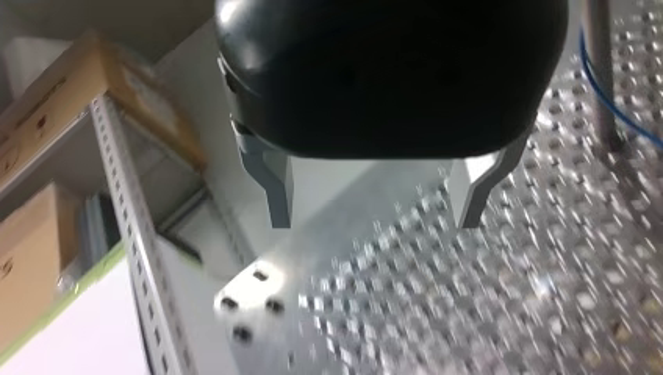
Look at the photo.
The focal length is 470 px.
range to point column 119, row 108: 1.4 m
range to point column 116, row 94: 1.4 m
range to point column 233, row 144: 1.7 m
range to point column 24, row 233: 1.2 m
